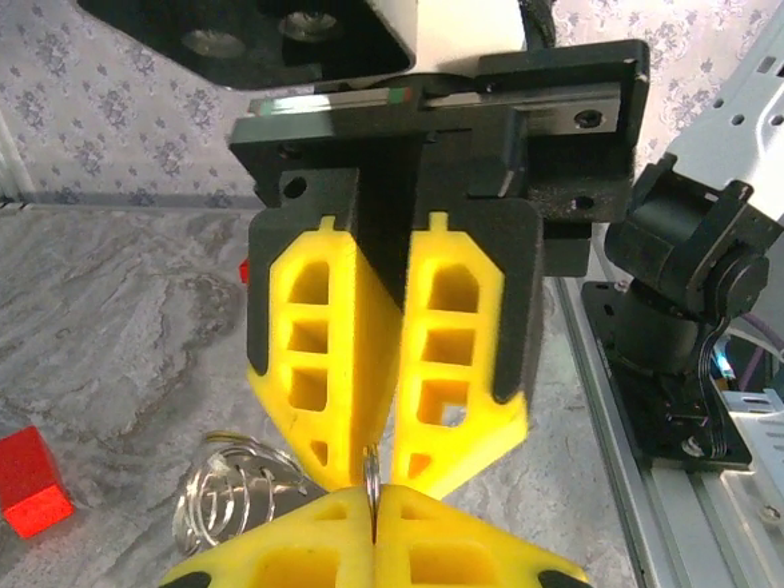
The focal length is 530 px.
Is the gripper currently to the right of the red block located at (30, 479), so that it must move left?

yes

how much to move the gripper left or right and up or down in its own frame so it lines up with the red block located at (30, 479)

left by 20.1 centimeters; down by 14.5 centimeters

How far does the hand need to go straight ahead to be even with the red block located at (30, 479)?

approx. 16.6 centimeters

